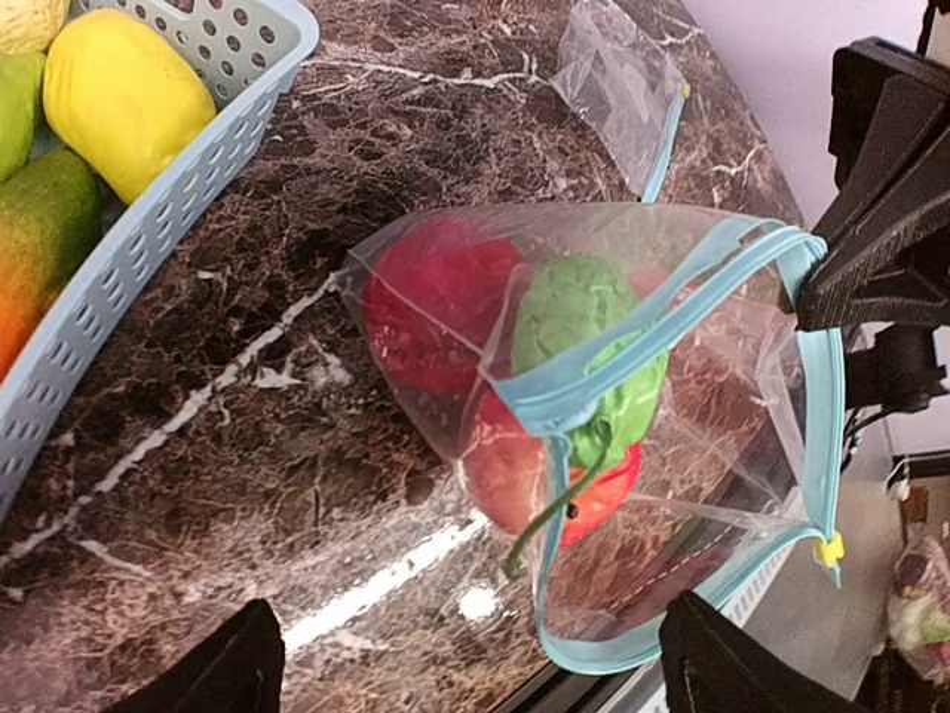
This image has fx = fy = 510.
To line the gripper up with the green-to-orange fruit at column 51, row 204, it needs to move 13.9 centimetres left.
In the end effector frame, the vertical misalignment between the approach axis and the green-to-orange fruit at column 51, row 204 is 8.3 centimetres up.
